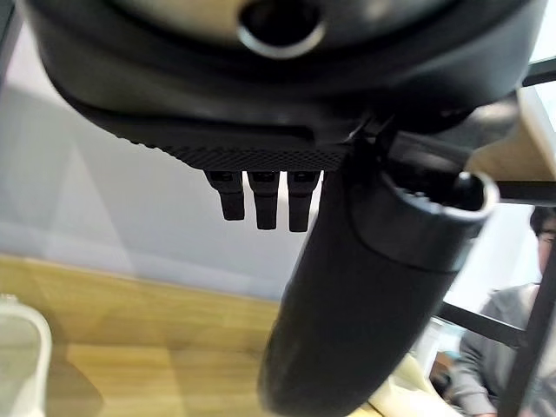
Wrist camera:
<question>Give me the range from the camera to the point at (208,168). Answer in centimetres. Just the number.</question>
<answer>8.5</answer>
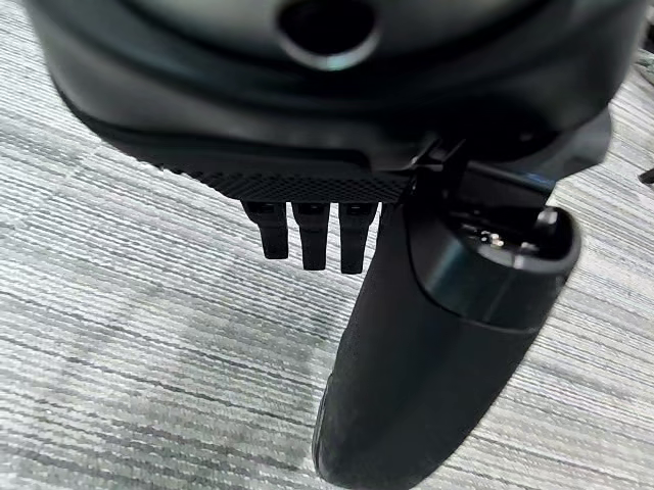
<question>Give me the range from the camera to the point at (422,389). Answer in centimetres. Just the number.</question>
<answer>7.6</answer>
